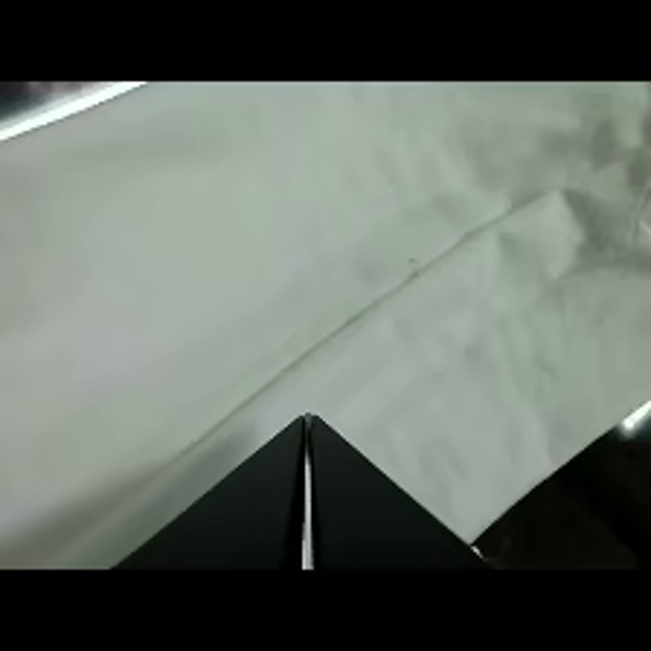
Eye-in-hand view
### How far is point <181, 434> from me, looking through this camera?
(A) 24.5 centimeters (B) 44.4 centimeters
A

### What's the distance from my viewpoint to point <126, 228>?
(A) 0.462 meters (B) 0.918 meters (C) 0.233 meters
C

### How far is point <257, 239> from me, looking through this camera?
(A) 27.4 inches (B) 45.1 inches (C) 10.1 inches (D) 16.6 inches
C

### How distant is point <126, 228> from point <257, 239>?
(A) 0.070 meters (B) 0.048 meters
B

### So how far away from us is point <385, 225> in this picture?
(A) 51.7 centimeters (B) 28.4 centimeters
B

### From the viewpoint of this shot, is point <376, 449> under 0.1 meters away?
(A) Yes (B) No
B

